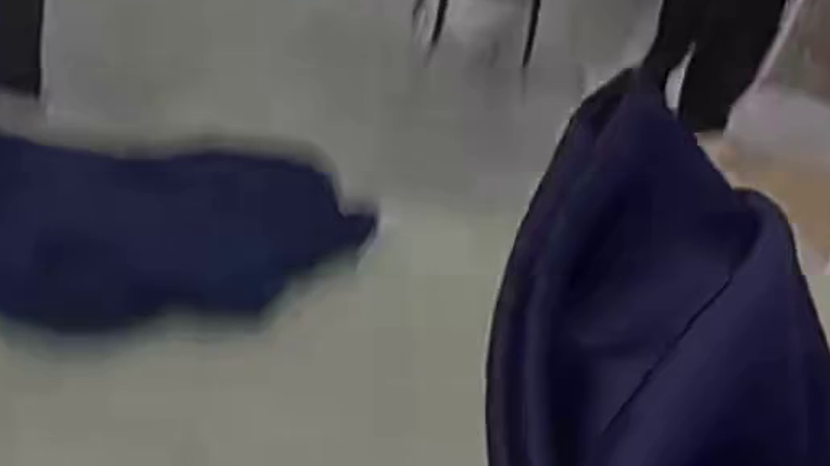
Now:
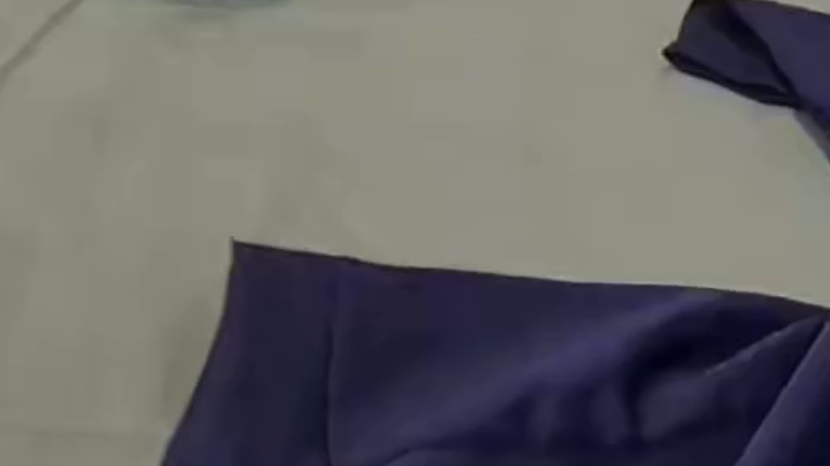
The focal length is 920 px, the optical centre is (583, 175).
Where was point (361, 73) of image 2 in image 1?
out of view
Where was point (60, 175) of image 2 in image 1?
out of view
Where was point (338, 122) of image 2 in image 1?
out of view
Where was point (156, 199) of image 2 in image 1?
out of view
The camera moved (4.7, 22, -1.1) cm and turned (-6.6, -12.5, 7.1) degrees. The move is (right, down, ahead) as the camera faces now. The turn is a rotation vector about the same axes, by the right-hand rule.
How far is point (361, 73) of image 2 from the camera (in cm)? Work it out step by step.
In image 1: out of view, so can't triangulate
Depth by eye ≈ 58.2 cm
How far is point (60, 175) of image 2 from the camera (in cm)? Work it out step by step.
In image 1: out of view, so can't triangulate
Depth by eye ≈ 44.8 cm
